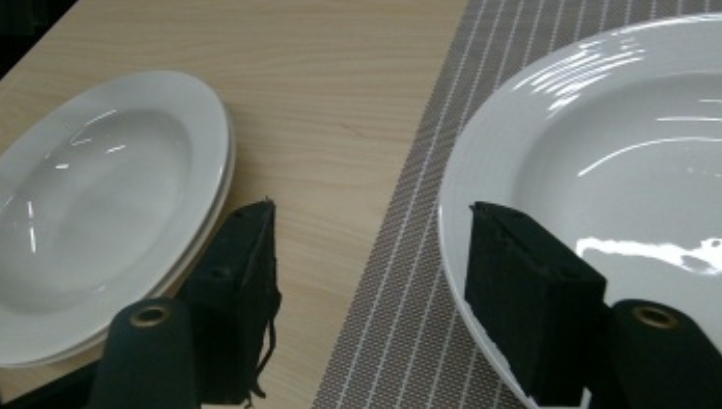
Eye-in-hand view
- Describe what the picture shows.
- Two dark gripper fingers reach over a light wooden table, with stacked white plates on the left and a large white plate on a grey striped mat on the right.
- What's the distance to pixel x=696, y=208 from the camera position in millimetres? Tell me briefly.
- 209 mm.
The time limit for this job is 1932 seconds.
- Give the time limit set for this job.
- 1932 seconds
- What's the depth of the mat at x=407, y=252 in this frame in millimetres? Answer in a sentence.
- That's 239 mm.
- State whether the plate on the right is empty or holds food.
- The plate on the right is empty.
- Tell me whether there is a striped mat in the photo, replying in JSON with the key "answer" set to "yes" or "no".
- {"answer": "yes"}
